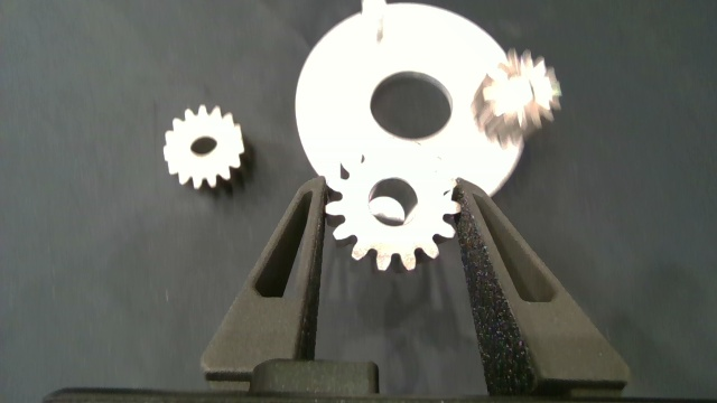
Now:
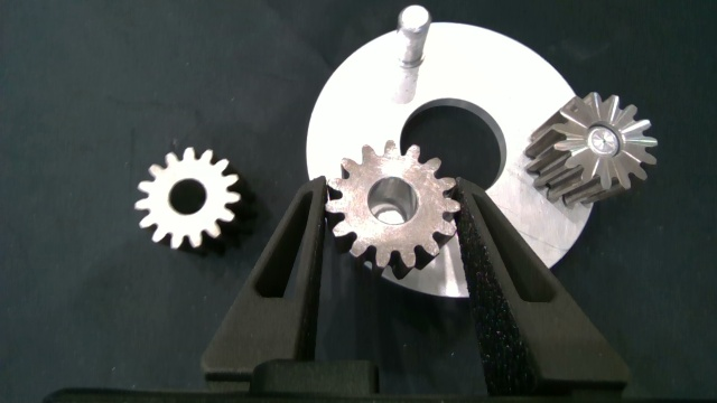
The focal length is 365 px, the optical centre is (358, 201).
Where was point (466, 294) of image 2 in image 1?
hidden
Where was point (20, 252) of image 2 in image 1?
[72, 199]
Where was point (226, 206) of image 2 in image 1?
[235, 155]
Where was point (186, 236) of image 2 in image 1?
[204, 179]
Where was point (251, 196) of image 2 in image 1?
[252, 149]
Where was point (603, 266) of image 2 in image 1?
[531, 194]
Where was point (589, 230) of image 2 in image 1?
[520, 163]
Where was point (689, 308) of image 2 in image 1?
[597, 222]
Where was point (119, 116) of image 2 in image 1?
[142, 92]
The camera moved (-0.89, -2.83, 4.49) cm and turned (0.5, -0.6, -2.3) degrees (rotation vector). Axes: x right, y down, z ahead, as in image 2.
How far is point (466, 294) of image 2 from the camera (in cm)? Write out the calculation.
In image 1: hidden, so can't triangulate
Depth by eye ~ 15.4 cm
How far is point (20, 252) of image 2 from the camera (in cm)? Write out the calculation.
In image 1: (72, 199)
Lens distortion: small
With the camera's turn undone = (72, 199) rotated by (-0.5, 0.6, 2.3) degrees = (78, 191)
Parallax in y = 191 - 252 = -61 px
Pixels from centre = 191 - 201 = -10 px
Depth = (focal length * move down - pixels from centre * move ahead) / parallax = (365 * (-2.83) - (-10) * 4.49) / (-61) = (-1032.95 - (-44.9)) / (-61) = -988.05 / (-61) = 16.2 cm
